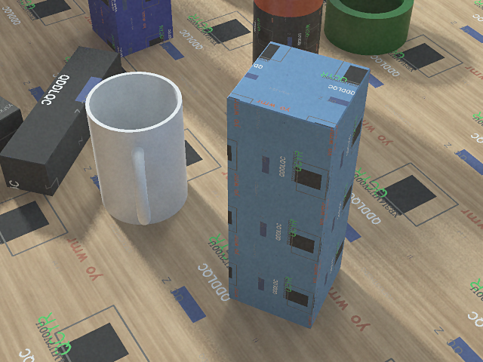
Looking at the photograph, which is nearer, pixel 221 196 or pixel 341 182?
pixel 341 182

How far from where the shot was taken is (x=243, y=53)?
0.864 m

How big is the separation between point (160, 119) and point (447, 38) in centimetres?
38.7

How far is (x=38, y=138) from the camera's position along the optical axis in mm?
700

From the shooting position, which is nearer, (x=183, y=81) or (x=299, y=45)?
(x=299, y=45)

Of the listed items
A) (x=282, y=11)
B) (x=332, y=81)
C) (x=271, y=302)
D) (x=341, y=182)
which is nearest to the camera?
(x=332, y=81)

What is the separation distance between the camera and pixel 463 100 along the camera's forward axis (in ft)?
2.645

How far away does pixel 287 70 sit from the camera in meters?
0.497

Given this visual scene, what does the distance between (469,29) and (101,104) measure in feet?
1.550

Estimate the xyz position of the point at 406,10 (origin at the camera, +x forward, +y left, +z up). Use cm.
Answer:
(84.2, -18.1, 18.8)

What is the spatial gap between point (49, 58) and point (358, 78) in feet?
1.548

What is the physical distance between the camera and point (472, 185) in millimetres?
717

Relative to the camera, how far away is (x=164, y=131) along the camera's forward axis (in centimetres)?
61.6

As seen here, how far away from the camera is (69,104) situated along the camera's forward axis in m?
0.735

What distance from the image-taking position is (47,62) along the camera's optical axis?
0.850 meters

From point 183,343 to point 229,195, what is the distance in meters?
0.133

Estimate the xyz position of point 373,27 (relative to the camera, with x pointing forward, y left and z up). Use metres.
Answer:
(0.837, -0.144, 0.168)

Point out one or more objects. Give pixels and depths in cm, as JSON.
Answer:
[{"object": "mug", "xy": [139, 146], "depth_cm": 61.4}]
